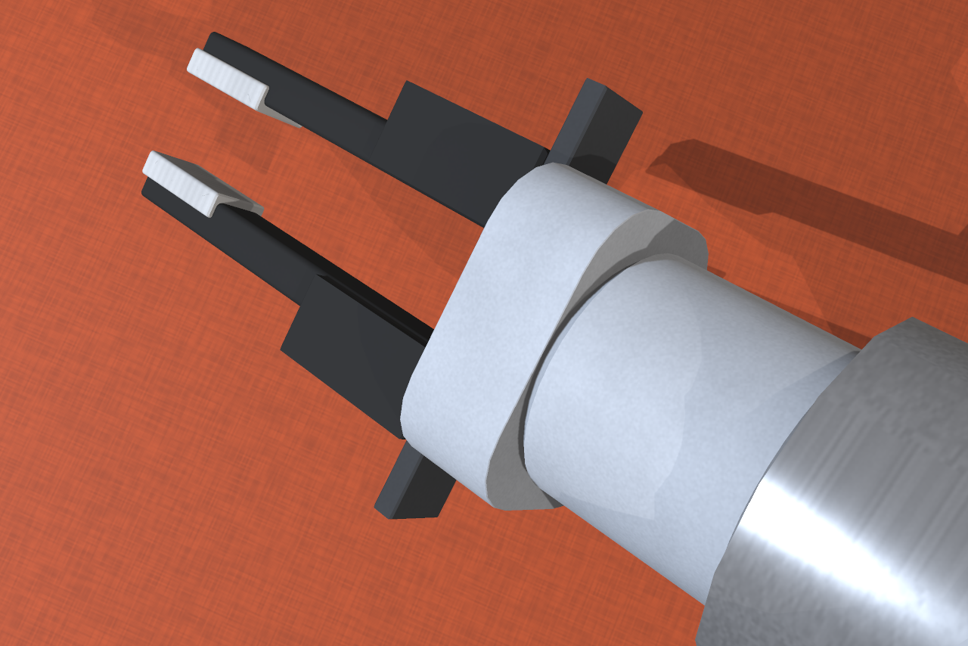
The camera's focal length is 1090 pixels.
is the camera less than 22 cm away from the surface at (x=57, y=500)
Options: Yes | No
No
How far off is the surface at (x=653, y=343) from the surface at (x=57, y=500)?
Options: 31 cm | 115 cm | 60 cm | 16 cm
31 cm
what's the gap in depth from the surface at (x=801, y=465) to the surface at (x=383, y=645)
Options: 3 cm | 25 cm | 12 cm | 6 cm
25 cm
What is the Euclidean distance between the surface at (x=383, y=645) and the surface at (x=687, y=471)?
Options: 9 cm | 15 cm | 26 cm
26 cm
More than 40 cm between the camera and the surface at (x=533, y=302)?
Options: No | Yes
No
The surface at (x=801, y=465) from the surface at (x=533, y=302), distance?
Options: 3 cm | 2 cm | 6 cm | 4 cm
6 cm
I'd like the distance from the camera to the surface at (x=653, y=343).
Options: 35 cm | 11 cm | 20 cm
20 cm
